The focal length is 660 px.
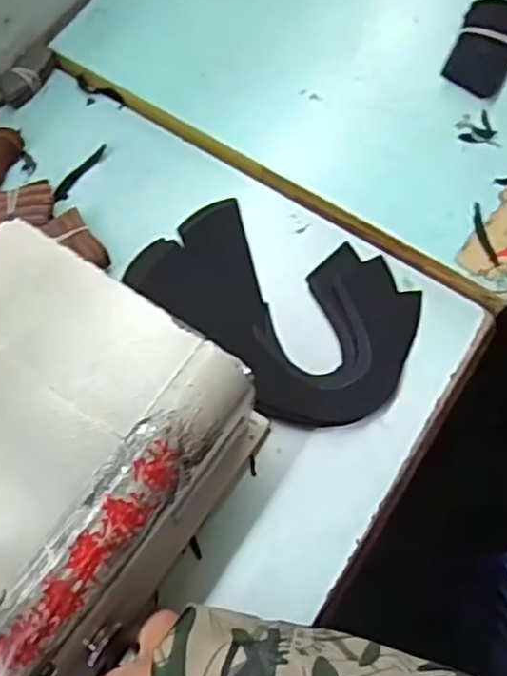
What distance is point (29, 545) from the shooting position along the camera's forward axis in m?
0.394

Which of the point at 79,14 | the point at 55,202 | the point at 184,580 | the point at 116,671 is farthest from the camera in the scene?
the point at 79,14

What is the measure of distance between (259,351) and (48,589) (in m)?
0.283

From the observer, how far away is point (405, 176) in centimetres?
68.7

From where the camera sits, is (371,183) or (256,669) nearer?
(256,669)

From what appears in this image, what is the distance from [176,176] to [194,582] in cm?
39.4

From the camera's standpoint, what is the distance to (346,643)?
430 mm

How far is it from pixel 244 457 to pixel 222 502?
42 mm

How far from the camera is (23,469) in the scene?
413 mm

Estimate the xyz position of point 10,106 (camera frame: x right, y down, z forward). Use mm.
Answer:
(-255, -240, 686)

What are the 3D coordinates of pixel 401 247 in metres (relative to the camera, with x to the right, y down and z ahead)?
(0.140, -0.085, 0.659)

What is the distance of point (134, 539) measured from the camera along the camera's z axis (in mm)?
416

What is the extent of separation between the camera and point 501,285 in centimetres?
64.2

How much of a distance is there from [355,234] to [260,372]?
17.5 cm

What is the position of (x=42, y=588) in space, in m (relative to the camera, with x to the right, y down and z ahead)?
(-0.128, 0.151, 0.384)

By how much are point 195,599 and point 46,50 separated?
578mm

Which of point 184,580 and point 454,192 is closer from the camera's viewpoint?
point 184,580

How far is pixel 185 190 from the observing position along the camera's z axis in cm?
67.2

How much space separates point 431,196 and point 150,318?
34.8 centimetres

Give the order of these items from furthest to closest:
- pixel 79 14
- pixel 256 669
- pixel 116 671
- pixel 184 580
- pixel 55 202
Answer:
pixel 79 14, pixel 55 202, pixel 184 580, pixel 116 671, pixel 256 669

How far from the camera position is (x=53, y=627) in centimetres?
38.6

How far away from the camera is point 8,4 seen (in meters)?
0.652

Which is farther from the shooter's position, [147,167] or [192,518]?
[147,167]
